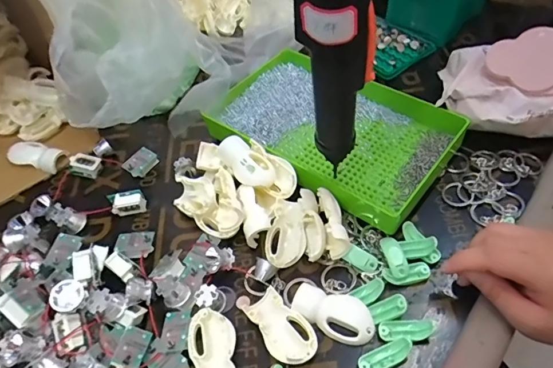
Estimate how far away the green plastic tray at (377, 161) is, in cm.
45.0
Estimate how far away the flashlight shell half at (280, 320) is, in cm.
32.8
